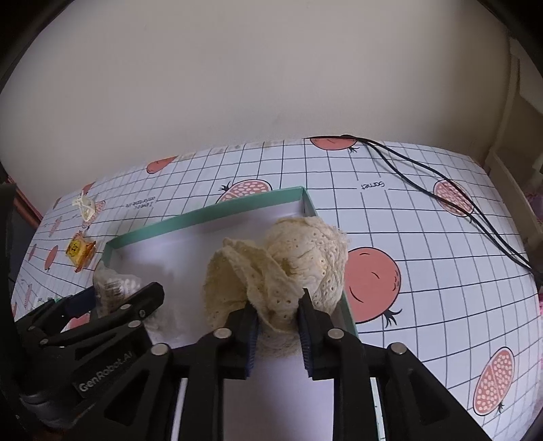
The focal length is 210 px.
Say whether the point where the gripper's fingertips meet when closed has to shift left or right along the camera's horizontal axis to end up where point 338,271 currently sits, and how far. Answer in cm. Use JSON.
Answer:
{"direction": "right", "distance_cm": 3.5}

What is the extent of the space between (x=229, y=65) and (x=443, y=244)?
0.371 metres

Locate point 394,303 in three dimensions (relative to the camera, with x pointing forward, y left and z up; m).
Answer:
(0.139, -0.094, -0.051)

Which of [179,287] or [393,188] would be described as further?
[393,188]

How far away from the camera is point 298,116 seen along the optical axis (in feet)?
0.993

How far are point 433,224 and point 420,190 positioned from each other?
48 mm

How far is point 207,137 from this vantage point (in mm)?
349

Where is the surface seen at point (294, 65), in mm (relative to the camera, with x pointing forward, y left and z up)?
(229, -28, 258)

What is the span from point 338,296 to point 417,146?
0.939 ft

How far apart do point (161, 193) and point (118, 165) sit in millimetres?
296

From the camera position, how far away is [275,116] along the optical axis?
0.308 metres

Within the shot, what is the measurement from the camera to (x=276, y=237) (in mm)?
124

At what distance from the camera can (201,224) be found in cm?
19.6

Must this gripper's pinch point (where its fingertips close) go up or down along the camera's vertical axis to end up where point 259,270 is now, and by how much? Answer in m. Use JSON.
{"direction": "up", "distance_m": 0.021}

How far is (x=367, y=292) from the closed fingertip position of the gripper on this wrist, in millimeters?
74

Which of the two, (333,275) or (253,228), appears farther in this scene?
(253,228)

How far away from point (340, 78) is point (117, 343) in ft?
1.231

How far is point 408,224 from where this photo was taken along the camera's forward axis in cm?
17.6

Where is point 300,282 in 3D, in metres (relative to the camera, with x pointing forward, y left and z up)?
(0.105, -0.013, -0.022)

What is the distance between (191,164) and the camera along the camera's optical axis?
0.293 m

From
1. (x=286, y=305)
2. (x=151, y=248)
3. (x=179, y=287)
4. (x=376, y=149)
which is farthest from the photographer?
(x=376, y=149)

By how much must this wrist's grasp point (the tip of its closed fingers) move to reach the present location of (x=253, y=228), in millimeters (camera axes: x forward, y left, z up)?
(68, 22, 47)

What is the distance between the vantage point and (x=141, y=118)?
0.306m

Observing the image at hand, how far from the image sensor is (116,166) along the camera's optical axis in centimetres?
40.2

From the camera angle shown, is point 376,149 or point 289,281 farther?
point 376,149

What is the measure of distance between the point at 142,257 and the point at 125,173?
0.266 meters

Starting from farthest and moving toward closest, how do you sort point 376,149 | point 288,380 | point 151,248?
point 376,149, point 151,248, point 288,380
